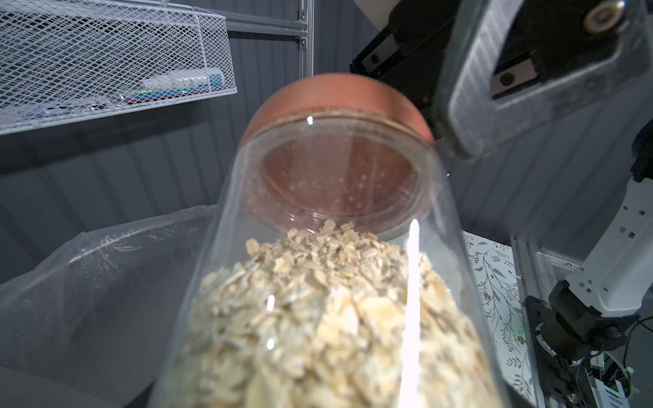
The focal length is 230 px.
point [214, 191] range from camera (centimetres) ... 60
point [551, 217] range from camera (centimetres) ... 62
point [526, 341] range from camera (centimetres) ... 45
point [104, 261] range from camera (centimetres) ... 20
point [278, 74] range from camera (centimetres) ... 66
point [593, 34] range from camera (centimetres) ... 6
